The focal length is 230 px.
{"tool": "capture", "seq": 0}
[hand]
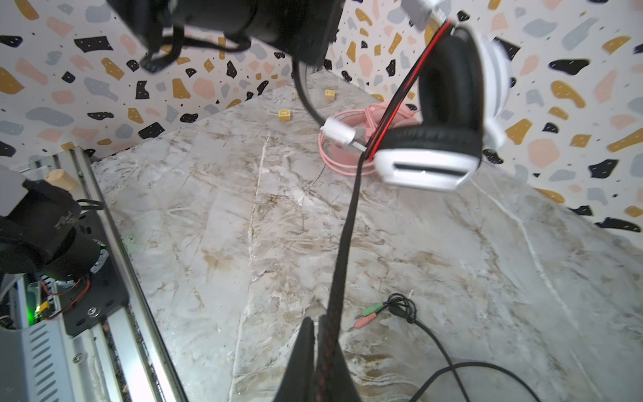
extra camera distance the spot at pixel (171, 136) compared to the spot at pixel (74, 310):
10 in
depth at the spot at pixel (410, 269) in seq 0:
15 in
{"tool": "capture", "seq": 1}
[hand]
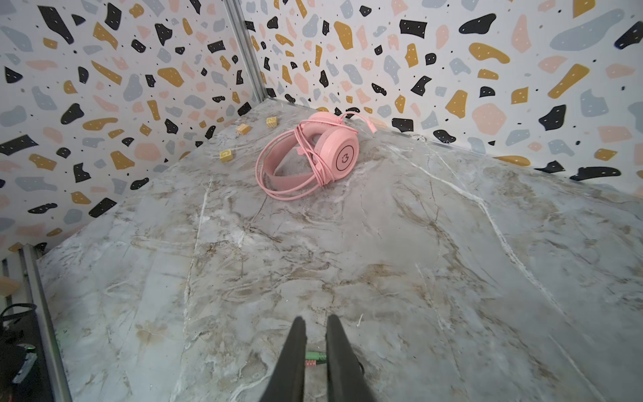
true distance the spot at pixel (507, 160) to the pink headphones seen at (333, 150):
15 in
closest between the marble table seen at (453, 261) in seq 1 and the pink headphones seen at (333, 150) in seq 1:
the marble table
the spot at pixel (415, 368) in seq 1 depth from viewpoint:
11 in
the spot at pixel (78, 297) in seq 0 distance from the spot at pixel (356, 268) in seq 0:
16 in
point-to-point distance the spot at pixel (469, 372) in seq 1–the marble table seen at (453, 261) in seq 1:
5 in
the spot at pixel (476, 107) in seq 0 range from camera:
8 in
